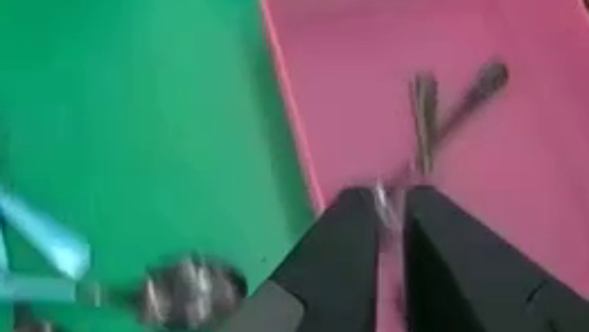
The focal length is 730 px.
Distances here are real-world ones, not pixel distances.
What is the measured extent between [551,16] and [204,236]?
25.7 centimetres

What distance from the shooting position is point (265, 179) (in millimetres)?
445

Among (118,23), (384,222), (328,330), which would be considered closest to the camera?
(328,330)

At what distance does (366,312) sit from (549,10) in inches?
17.12

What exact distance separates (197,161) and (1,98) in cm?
12.9

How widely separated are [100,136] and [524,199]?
26.0 cm

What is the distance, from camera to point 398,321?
96 mm

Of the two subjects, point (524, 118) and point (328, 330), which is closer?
point (328, 330)

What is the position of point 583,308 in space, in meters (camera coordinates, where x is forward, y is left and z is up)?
(0.069, -0.027, -0.013)

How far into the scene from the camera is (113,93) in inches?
18.08

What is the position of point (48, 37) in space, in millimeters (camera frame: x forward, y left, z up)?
(470, 159, 83)

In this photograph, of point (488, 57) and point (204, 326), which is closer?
point (204, 326)

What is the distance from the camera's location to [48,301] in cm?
41.0

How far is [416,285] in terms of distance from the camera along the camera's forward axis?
0.090 meters

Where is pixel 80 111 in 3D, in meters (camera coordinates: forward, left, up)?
(0.453, 0.132, 0.034)

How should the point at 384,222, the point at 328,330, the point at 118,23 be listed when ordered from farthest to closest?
1. the point at 118,23
2. the point at 384,222
3. the point at 328,330

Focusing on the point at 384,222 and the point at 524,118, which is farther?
the point at 524,118

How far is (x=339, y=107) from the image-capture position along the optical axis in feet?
1.512

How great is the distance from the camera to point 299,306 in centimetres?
6.9

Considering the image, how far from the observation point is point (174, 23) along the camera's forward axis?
0.480 metres

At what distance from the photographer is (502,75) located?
1.560ft

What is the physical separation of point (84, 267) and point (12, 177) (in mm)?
71

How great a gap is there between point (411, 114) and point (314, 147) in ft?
0.220
